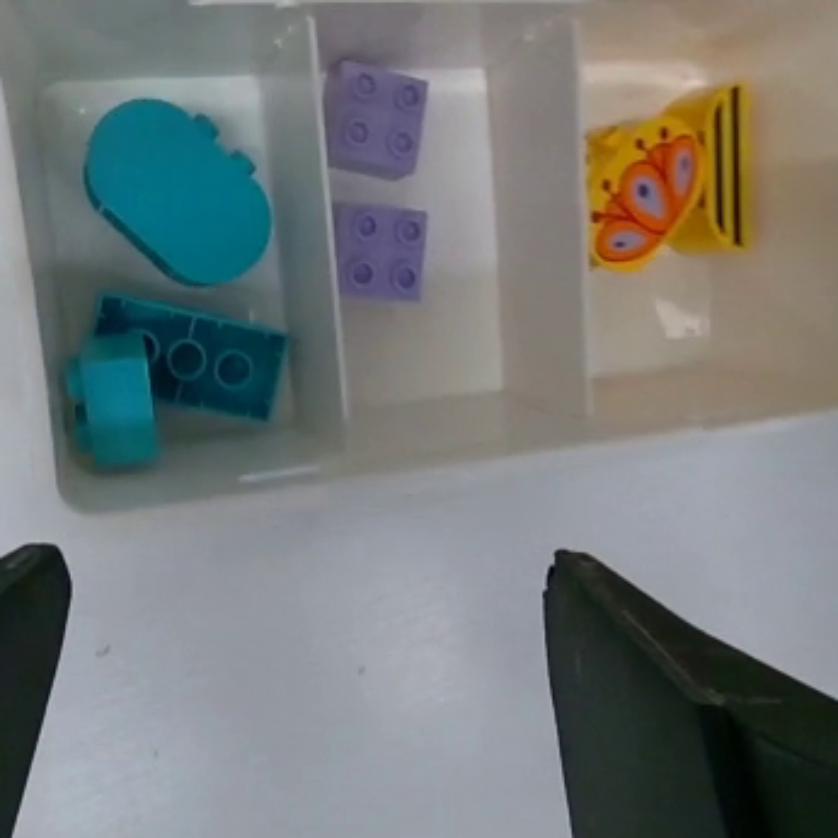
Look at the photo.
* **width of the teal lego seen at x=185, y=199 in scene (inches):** 1.6
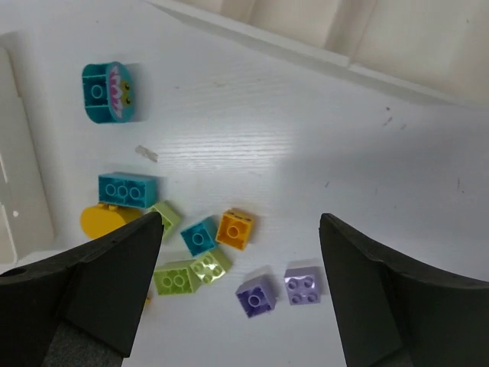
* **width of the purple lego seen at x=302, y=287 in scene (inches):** 1.3
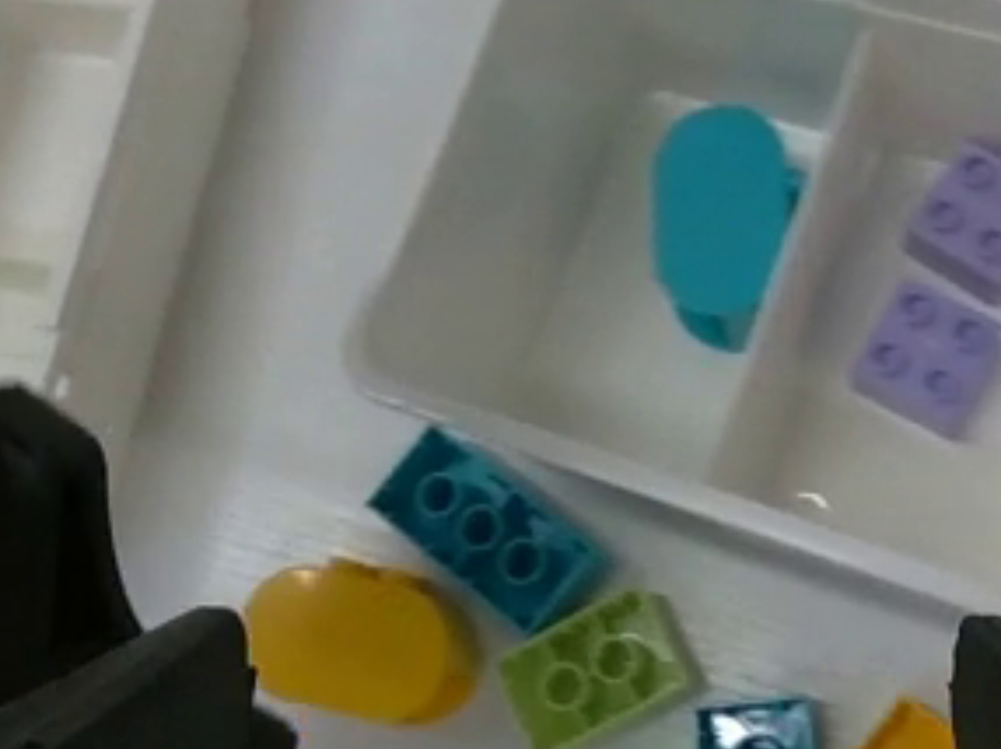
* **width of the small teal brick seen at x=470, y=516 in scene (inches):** 1.3
